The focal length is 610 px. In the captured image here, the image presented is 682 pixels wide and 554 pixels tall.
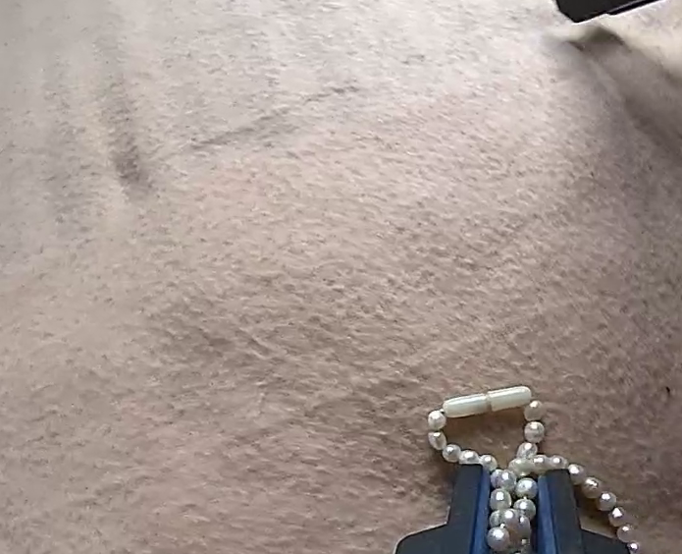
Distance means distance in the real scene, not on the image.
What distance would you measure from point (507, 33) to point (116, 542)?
6.87 inches

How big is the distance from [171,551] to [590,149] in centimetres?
14.2

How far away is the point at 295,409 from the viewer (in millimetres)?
127

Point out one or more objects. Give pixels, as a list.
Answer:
- bunched white pearl necklace (515, 548)

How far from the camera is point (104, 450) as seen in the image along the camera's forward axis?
127 millimetres

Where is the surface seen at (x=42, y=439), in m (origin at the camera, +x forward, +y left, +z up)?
(0.130, 0.074, -0.035)

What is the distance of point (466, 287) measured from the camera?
0.135 m

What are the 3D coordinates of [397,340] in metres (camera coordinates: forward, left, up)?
(0.131, -0.012, -0.014)

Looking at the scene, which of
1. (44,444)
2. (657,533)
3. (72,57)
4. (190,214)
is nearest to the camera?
(657,533)

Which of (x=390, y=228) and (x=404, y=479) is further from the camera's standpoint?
(x=390, y=228)

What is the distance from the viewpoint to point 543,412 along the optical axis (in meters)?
0.121

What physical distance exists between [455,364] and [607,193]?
6.2cm

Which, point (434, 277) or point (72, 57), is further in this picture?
point (72, 57)

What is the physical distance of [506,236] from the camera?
0.459ft

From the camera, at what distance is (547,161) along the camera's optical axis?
0.489 ft

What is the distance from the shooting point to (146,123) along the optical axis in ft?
0.551

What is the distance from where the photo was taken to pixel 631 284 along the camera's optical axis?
0.431ft

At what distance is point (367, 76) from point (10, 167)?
0.114 metres
